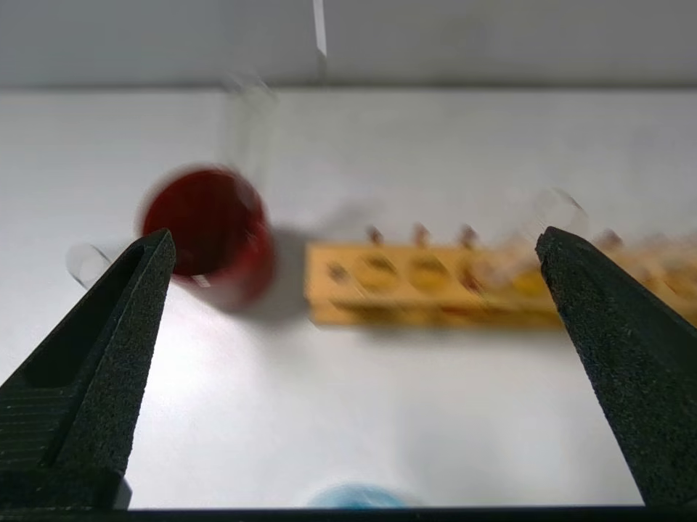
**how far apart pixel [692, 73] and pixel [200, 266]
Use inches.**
Approximately 17.8 inches.

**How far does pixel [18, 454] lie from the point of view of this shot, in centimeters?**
Approximately 6.0 centimeters.

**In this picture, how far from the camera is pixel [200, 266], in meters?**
Approximately 0.351 meters.

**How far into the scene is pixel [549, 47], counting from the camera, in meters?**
Approximately 0.396 meters.

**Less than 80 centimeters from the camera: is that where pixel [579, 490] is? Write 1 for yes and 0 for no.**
1

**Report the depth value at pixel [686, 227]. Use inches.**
Approximately 15.4 inches.

